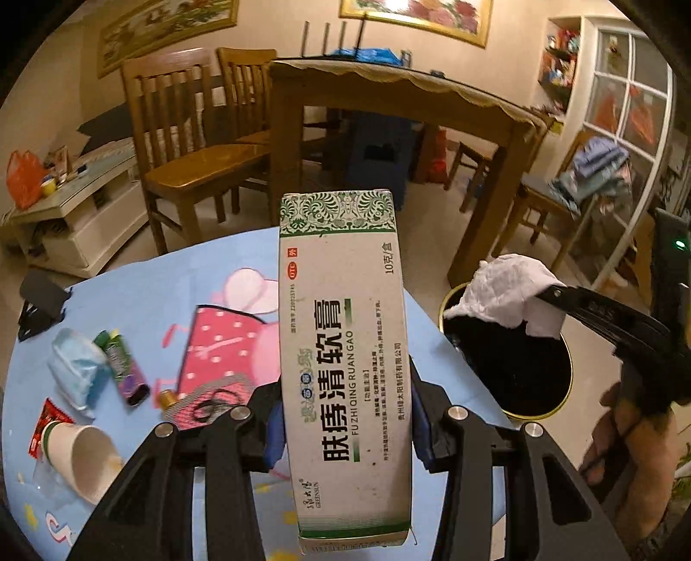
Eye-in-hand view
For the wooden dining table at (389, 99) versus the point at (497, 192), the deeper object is the point at (497, 192).
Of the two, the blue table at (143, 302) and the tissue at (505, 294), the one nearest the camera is the tissue.
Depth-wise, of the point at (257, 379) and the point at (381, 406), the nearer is the point at (381, 406).
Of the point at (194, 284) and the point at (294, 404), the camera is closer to the point at (294, 404).
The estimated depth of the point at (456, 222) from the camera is 156.1 centimeters.
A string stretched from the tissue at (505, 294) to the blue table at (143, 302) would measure 40.5 centimeters.
